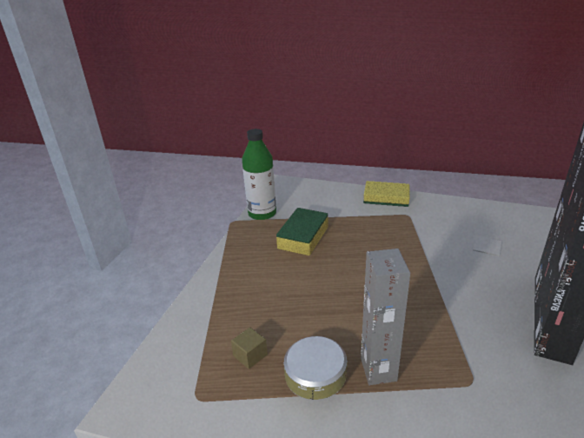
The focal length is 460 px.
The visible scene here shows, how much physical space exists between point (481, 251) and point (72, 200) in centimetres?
189.0

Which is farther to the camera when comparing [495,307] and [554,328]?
[495,307]

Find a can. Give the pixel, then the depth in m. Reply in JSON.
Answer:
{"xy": [315, 368], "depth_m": 0.609}

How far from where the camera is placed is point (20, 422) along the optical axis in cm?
169.7

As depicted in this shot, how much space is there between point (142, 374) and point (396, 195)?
0.613 m

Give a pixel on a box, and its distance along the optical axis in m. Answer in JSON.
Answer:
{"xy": [383, 315], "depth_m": 0.552}

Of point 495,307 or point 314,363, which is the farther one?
point 495,307

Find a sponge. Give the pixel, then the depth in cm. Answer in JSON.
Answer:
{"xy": [387, 194], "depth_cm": 100.6}

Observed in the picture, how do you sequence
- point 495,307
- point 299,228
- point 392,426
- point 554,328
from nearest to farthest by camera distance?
1. point 392,426
2. point 554,328
3. point 495,307
4. point 299,228

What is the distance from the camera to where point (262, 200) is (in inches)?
37.60

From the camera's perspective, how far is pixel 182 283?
2279mm

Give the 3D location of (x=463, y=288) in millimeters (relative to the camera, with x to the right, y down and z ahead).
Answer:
(295, 118, 776)

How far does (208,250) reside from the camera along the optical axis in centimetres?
249.3

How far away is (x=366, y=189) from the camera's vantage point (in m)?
1.029

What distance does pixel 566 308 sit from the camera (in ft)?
1.928

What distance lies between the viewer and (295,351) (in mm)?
634

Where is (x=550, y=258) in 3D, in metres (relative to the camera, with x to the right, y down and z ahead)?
(0.390, 0.060, 0.672)

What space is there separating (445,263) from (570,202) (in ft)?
0.880

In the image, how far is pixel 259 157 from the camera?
91.0cm

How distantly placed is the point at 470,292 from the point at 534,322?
4.24 inches
